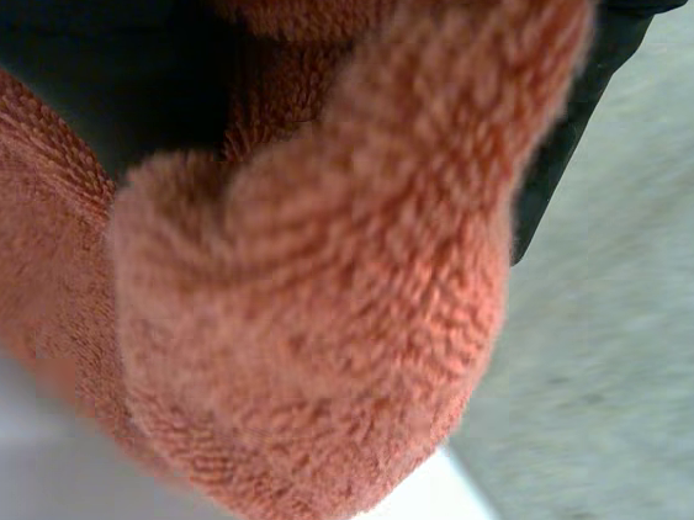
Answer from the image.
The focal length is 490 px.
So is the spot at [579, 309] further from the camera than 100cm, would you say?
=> no
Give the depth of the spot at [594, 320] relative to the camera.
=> 53.6cm
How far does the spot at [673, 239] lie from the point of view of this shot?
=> 52.3cm
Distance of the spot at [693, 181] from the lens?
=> 52.8cm
